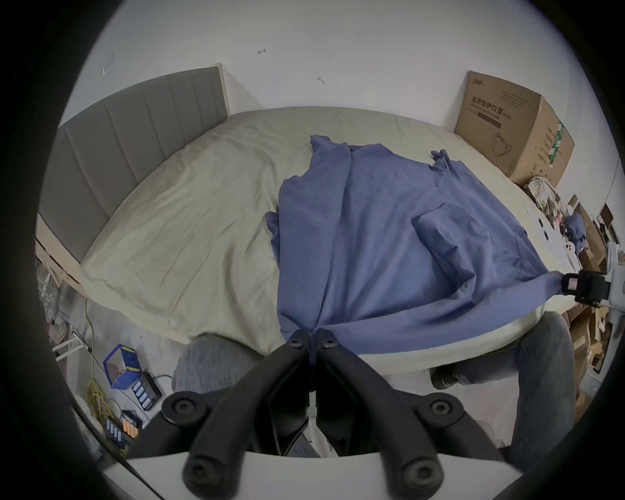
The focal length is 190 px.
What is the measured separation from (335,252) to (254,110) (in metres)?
1.18

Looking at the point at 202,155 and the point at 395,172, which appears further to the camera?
the point at 202,155

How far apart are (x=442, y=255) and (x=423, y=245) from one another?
3.0 cm

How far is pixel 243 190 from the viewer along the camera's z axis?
31.2 centimetres

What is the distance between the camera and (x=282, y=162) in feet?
1.23

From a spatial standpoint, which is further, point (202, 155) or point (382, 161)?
point (202, 155)

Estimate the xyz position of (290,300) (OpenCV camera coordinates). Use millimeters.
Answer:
(-21, 49, 174)

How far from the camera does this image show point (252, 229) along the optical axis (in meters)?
0.25

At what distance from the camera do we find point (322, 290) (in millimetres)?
181

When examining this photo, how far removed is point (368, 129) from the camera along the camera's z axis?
1.845 feet

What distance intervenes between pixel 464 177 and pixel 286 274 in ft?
1.64

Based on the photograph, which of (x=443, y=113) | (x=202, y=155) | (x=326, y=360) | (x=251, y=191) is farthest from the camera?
(x=443, y=113)

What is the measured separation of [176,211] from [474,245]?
516mm

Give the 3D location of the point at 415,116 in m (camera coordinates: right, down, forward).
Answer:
(0.644, -0.842, 0.842)

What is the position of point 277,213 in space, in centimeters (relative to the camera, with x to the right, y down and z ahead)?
(-5.2, -5.4, 26.4)

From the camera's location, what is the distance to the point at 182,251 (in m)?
0.23

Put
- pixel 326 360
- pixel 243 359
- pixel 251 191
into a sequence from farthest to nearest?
pixel 251 191 → pixel 243 359 → pixel 326 360

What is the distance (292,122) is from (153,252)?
2.176 ft

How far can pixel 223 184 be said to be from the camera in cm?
33.1

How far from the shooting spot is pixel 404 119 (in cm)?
76.0

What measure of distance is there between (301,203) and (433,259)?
19.7 cm

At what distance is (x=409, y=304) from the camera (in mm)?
179

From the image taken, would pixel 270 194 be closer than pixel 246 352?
No
